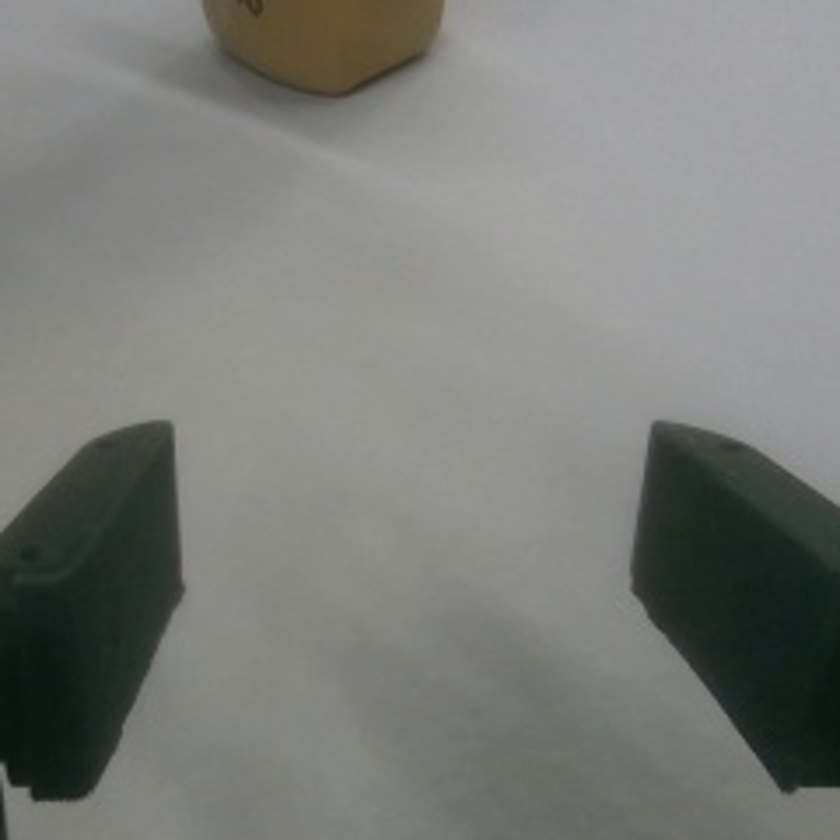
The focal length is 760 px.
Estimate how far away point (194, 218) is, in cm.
21.2
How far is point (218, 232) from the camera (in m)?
0.207
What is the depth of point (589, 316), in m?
0.177
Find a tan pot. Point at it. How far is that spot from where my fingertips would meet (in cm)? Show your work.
Where the fingertips would meet: at (402, 464), depth ≈ 11.2 cm
Tan pot: at (320, 43), depth ≈ 23.3 cm
Ahead = object depth - fingertip depth = 23.3 - 11.2 = 12.1 cm
Right of the fingertips ≈ -1.5 cm
Down from the fingertips ≈ -12.2 cm
Distance = √(ahead² + right² + down²) = √(12.1² + (-1.5)² + (-12.2)²) = 17.2 cm
